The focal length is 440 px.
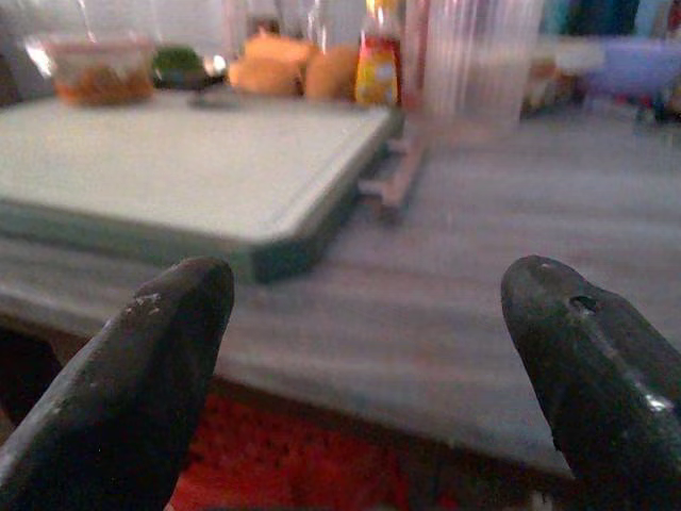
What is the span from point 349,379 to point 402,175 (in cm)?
16.5

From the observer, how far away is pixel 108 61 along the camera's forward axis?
16.07 inches

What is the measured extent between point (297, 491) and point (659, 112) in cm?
52.4

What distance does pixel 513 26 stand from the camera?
0.362 m

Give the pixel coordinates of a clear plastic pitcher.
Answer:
[472, 64]

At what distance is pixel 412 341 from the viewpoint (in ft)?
0.578

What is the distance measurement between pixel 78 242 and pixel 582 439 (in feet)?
0.804

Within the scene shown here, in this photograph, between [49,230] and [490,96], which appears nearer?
[49,230]

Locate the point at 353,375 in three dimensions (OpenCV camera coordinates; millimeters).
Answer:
(4, 45, 162)

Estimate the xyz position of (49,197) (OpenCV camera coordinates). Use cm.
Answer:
(-16.5, -3.1, 24.1)

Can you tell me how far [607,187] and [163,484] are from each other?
33.2 centimetres

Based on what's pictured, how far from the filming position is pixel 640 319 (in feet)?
0.227

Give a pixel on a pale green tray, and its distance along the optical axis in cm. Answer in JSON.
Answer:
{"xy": [181, 170], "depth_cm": 27.7}

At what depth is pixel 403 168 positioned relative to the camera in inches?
11.76

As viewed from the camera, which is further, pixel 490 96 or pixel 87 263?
pixel 490 96

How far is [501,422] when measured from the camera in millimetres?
145

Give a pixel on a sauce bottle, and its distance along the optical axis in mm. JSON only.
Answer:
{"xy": [375, 53], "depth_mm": 439}

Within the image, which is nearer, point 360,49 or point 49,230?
point 49,230

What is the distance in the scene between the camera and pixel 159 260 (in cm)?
21.9

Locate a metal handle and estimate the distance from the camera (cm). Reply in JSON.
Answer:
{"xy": [397, 177], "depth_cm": 28.4}

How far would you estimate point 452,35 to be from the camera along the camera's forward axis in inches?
14.26
